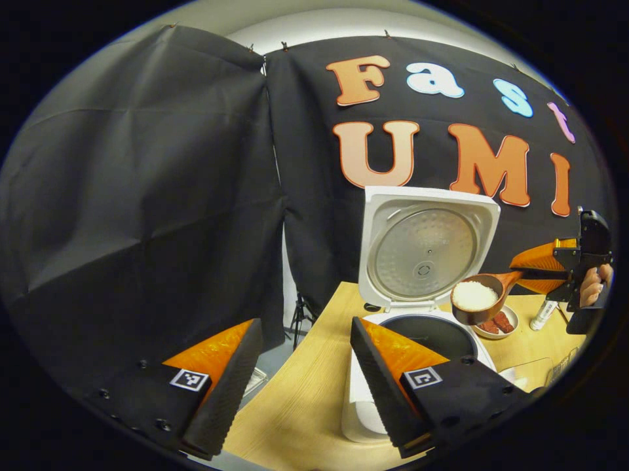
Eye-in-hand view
<question>Say whether the spot at pixel (338, 134) is located less than 60 cm from the camera that shot this.</question>
<answer>No.</answer>
<question>Is it the case that the spot at pixel (279, 133) is closer to the camera than the spot at pixel (328, 269)?</question>
<answer>Yes.</answer>
<question>Could you tell me how far apart the spot at pixel (274, 323) and the spot at pixel (151, 207) really are?</question>
<answer>Approximately 101.8 cm.</answer>
<question>the depth at the spot at pixel (479, 218)?</question>
<answer>Approximately 27.1 cm.</answer>
<question>For this image, determine the depth of the spot at pixel (274, 323).</question>
<answer>Approximately 114.1 cm.</answer>
<question>Along the viewing direction, how far away is the spot at pixel (299, 294)?</question>
<answer>Approximately 116.1 cm.</answer>
<question>I need the actual distance from the spot at pixel (279, 133) to the spot at pixel (328, 269), not the on-screen one.</question>
<answer>Approximately 81.4 cm.</answer>
<question>Could you estimate how far the spot at pixel (151, 207) is from the camera?</question>
<answer>Approximately 41.3 cm.</answer>
